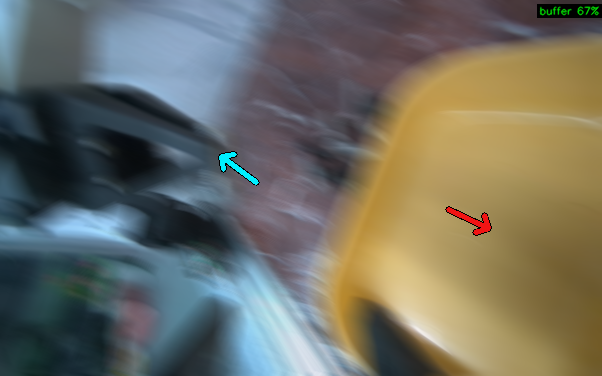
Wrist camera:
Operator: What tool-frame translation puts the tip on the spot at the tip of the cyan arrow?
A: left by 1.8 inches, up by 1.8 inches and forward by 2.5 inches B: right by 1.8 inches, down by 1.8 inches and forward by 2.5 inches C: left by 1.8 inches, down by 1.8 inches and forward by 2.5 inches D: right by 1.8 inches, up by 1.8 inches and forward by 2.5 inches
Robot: A
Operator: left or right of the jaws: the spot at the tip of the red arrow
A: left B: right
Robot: B
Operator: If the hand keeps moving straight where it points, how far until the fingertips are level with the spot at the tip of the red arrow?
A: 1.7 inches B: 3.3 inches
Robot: B
